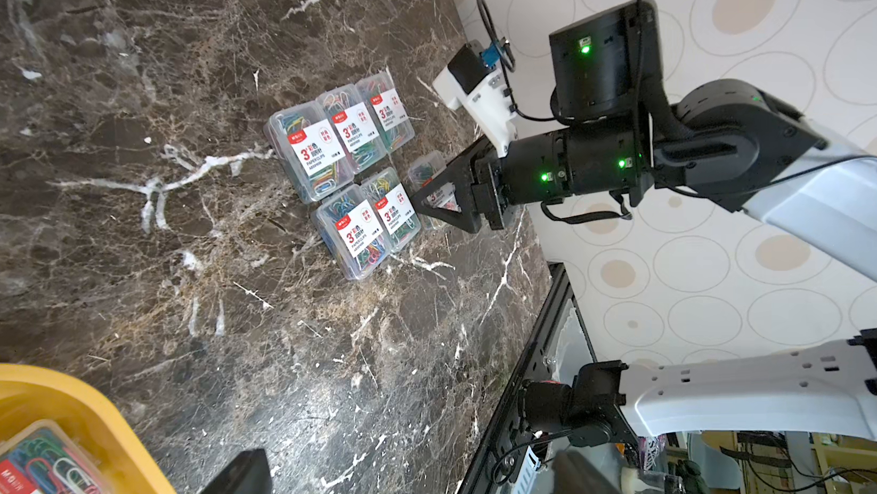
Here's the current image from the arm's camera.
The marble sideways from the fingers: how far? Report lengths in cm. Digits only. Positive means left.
17.5

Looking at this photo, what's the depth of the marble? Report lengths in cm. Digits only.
21.2

